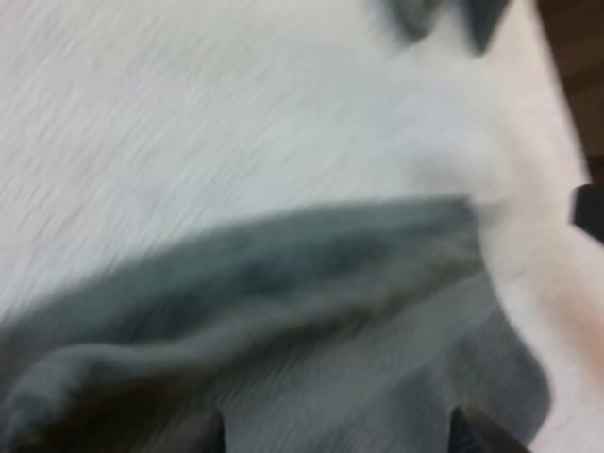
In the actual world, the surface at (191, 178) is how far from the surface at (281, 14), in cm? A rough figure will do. 10 centimeters.
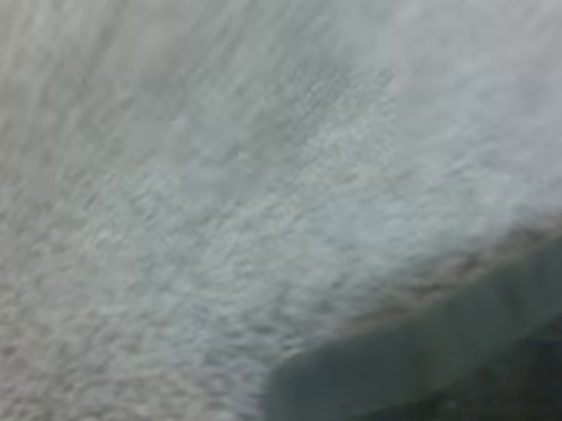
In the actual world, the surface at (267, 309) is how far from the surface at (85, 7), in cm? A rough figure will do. 6 centimeters.
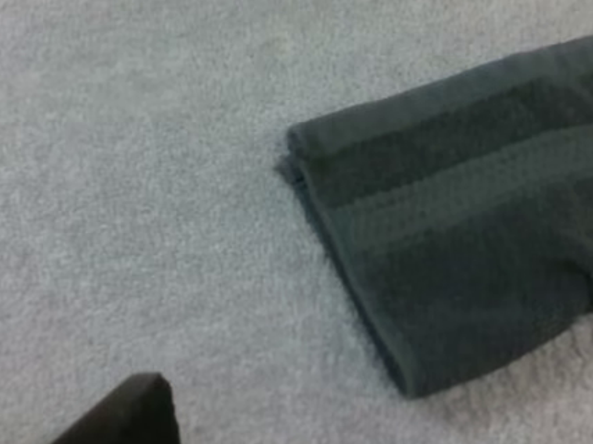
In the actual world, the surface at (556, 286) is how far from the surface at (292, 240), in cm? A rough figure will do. 12 centimeters.
